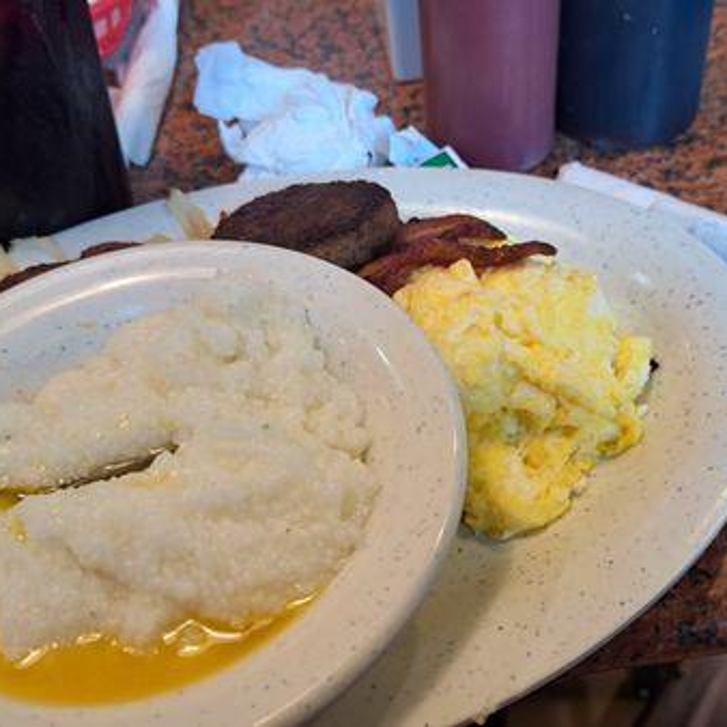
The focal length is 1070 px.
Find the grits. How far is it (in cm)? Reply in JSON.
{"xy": [155, 519], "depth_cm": 25.7}
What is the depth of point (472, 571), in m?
0.303
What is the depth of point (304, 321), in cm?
30.9
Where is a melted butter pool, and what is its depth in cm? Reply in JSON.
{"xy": [80, 659], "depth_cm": 25.9}
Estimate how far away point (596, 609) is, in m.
0.281
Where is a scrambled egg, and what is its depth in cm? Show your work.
Pixel: (532, 383)
Opposite edges: (504, 267), (562, 512)
Span in pixels = sqrt((562 - 504)^2 + (512 - 267)^2) = 252 px
Physical span: about 7.8 cm
Depth = focal length * physical span / span in pixels = 1070 * 7.8 / 252 = 33.1 cm
